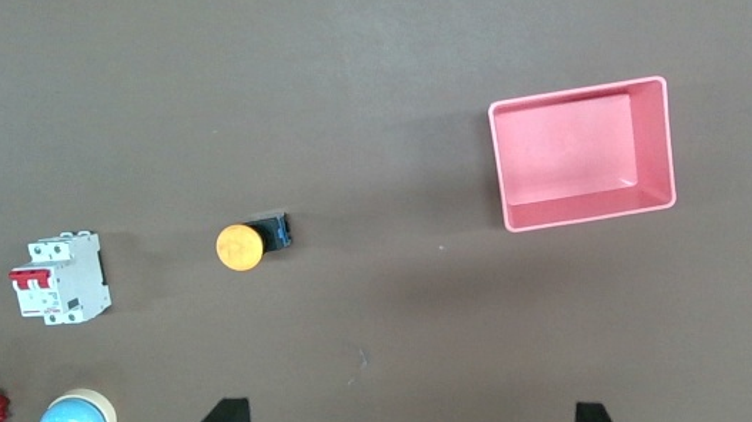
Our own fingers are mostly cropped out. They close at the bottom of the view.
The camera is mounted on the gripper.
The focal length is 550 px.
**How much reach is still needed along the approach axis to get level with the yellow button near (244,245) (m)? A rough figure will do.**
I'd say 0.29 m.

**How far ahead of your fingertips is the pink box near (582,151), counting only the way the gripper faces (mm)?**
It's 362 mm.

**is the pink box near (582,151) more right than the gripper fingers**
Yes.

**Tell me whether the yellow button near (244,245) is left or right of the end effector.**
Going by the photo, left.

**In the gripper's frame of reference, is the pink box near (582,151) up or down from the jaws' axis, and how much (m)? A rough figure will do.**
It's 0.08 m up in the gripper's frame.

